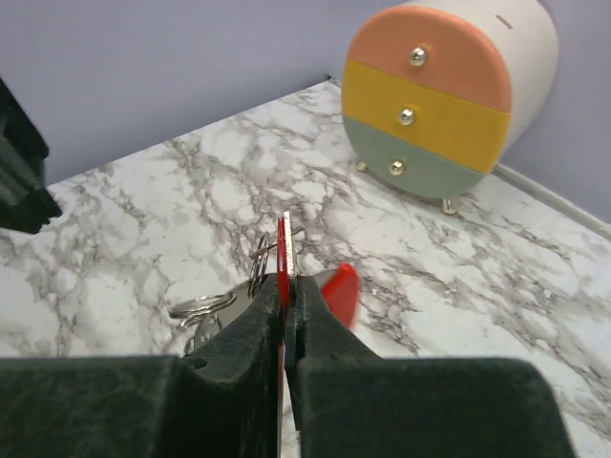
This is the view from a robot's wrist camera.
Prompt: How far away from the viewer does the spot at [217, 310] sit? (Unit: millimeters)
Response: About 472 millimeters

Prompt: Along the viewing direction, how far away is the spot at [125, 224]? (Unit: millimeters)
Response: About 578 millimeters

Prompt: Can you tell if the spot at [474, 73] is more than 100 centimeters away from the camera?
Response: No

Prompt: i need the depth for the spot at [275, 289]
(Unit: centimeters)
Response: About 12.5 centimeters

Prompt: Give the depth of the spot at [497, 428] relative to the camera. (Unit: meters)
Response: About 0.030 meters

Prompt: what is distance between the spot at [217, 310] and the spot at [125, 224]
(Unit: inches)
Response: About 8.2 inches

